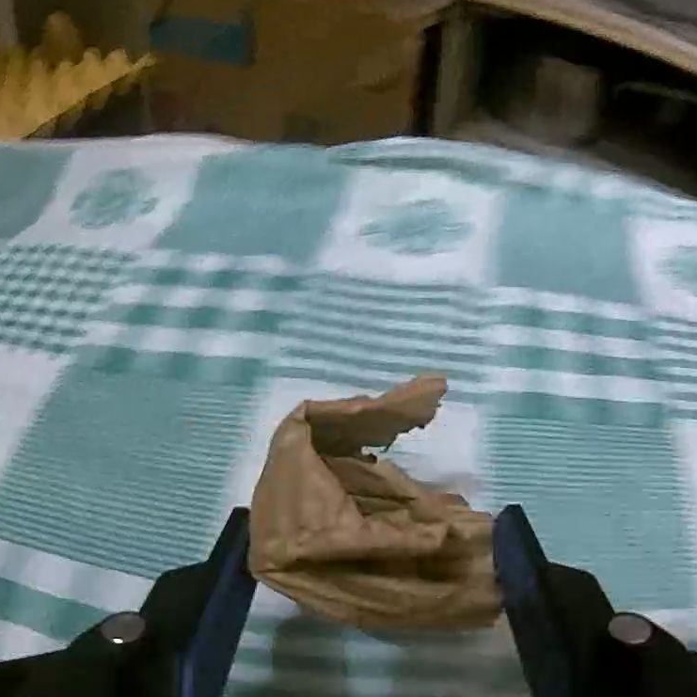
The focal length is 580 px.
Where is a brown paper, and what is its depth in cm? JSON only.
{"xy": [363, 545], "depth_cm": 9.4}
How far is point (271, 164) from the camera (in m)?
0.289
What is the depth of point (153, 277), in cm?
23.7
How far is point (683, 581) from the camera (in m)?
0.160
